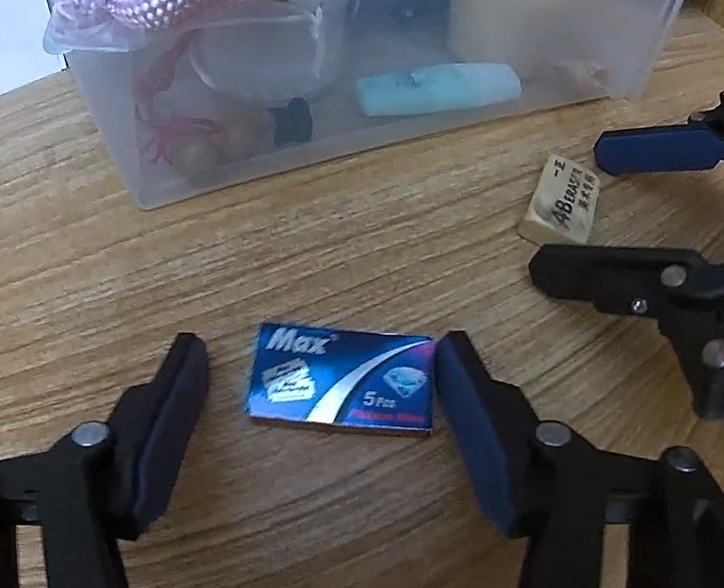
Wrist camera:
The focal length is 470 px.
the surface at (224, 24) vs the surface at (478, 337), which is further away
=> the surface at (478, 337)
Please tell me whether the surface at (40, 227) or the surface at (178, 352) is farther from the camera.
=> the surface at (40, 227)
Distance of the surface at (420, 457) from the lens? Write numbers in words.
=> twelve centimetres
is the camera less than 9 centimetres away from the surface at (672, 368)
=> no
